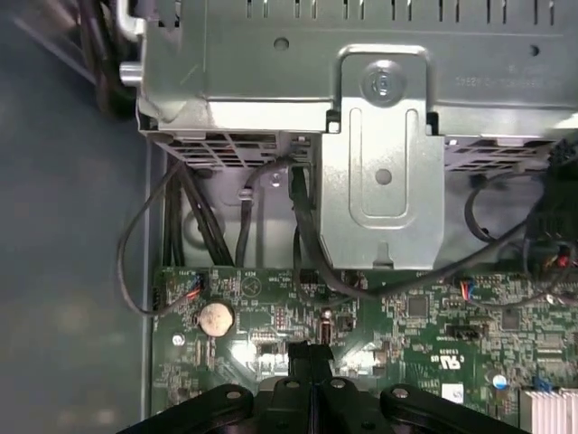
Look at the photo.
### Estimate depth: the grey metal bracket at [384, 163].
The depth is 14.0 centimeters.

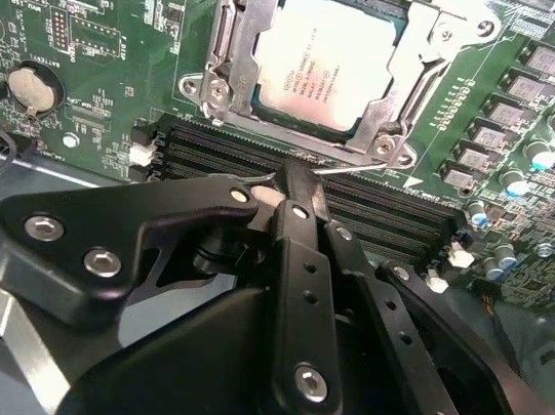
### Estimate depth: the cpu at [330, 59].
The depth is 14.4 centimeters.

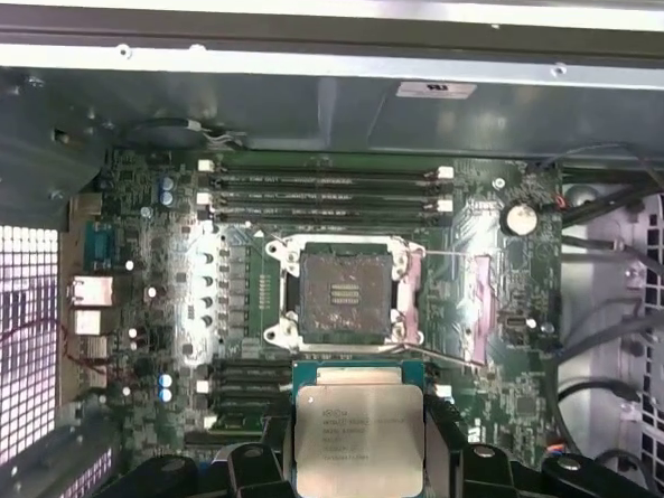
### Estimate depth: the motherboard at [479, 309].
The depth is 29.1 centimeters.

